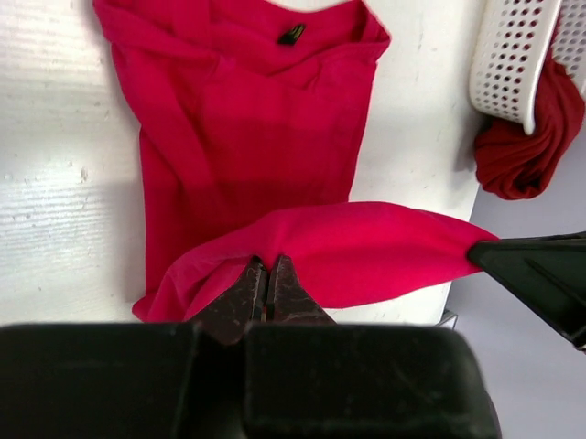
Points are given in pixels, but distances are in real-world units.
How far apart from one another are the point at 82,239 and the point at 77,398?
216 millimetres

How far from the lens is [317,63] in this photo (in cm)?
28.2

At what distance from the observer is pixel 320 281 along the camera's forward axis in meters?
0.179

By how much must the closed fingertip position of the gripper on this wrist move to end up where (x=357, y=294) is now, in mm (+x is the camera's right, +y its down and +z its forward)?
(45, 23, 51)

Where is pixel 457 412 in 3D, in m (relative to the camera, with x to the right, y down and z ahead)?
(0.014, 0.016, 0.030)

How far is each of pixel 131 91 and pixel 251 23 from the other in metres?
0.094

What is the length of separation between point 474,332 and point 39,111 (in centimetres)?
81.6

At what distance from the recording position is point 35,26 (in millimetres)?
172

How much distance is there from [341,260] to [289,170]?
5.09 inches

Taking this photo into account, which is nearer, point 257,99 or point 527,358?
point 257,99

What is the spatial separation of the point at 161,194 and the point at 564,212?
0.646 meters

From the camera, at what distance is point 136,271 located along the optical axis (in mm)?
249

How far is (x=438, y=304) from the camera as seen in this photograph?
0.677m

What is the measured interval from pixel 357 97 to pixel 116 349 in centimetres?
32.7

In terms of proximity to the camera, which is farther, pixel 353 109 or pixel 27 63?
pixel 353 109

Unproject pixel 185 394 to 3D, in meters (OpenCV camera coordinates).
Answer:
(-0.011, 0.019, 0.039)

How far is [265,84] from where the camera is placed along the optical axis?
25.7 cm

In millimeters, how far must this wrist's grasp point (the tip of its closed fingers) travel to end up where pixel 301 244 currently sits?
18

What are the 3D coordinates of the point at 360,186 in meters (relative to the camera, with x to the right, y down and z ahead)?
(0.080, -0.040, 0.390)

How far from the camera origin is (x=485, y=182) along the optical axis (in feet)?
1.633

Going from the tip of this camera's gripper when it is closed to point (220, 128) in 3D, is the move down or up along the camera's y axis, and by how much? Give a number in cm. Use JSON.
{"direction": "up", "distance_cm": 8.1}

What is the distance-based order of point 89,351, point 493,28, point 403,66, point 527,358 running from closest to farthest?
point 89,351, point 403,66, point 493,28, point 527,358

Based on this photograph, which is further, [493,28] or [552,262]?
[493,28]

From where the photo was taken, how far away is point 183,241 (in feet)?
0.837

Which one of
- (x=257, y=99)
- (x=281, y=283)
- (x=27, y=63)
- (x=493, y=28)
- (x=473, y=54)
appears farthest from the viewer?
(x=473, y=54)

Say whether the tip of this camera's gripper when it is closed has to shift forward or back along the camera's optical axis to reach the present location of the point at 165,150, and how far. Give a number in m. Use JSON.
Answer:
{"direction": "forward", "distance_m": 0.074}

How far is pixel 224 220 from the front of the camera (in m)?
0.267
